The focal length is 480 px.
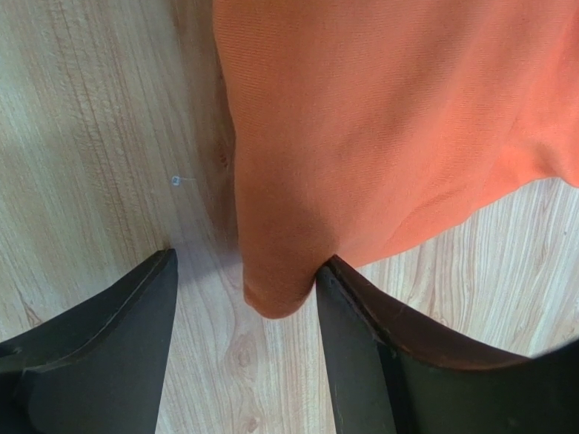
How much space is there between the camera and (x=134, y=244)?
0.462 feet

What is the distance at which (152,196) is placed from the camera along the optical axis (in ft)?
0.449

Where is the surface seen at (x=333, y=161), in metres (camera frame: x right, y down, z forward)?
(0.012, -0.016, 0.137)

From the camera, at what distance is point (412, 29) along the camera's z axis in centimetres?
13.3

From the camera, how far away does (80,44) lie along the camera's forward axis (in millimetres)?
108

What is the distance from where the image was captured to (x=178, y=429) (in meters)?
0.192

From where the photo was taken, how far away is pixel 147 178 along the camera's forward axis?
0.437 ft

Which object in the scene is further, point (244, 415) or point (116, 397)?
point (244, 415)

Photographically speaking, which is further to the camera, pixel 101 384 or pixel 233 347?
pixel 233 347

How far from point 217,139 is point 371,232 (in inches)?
2.37

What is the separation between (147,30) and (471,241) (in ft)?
0.612

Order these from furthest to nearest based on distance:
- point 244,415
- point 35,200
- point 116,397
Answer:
point 244,415 > point 35,200 > point 116,397

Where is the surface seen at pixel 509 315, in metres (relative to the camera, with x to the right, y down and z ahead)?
(0.134, 0.060, 0.307)

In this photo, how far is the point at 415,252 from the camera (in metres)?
0.221

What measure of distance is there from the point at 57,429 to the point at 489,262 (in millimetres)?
243

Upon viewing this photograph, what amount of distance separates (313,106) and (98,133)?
0.186 feet

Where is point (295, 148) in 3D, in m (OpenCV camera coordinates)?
(0.001, -0.019, 0.129)

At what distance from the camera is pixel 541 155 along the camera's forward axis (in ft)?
0.651

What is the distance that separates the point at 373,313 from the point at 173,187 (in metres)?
0.072

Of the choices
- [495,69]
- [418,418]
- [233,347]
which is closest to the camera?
[418,418]

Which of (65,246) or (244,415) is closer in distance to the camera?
(65,246)

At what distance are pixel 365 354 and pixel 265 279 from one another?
61 mm

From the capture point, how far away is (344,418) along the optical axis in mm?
110
